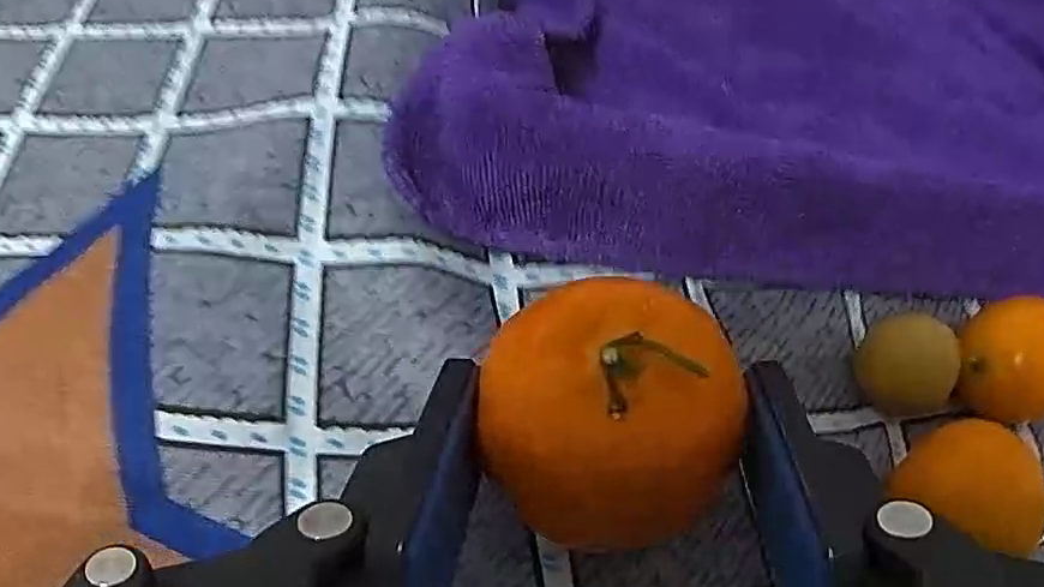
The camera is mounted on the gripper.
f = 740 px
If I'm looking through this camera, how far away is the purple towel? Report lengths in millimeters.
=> I'd say 227 mm.
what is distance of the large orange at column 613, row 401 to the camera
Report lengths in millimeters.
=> 96 mm or so.
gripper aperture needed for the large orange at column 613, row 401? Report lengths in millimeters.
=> roughly 39 mm
